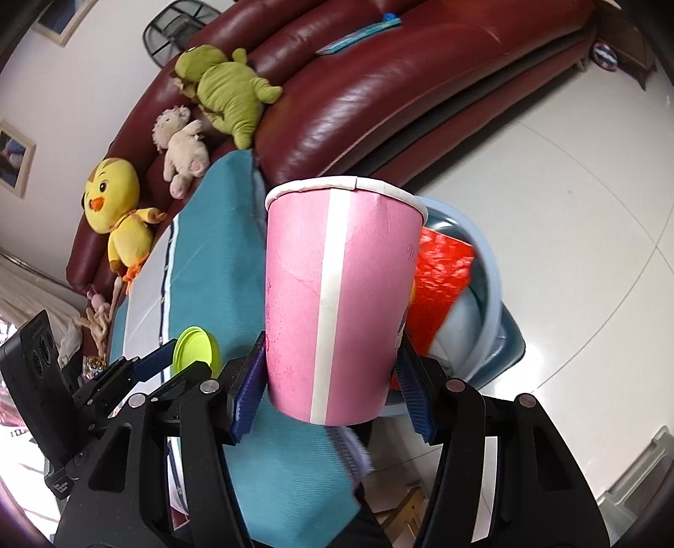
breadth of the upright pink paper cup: 5.3 cm
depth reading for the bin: 18.8 cm
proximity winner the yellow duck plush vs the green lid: The green lid
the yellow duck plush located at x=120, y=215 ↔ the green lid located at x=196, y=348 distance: 100.6 cm
